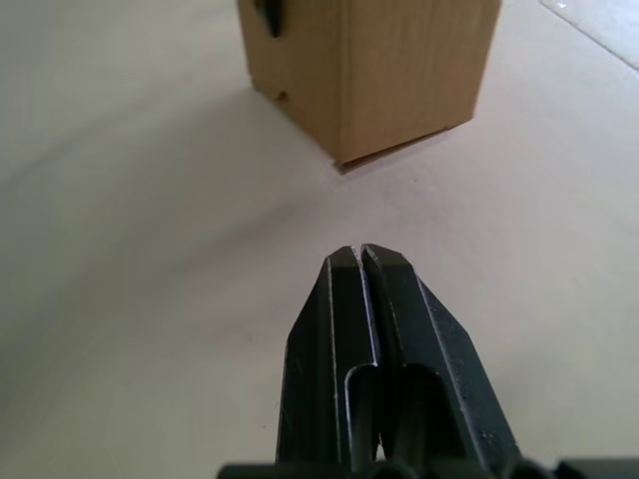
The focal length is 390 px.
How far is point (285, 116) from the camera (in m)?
0.198
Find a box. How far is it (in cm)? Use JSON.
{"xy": [373, 75], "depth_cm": 14.9}
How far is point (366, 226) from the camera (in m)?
0.165
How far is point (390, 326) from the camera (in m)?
0.065
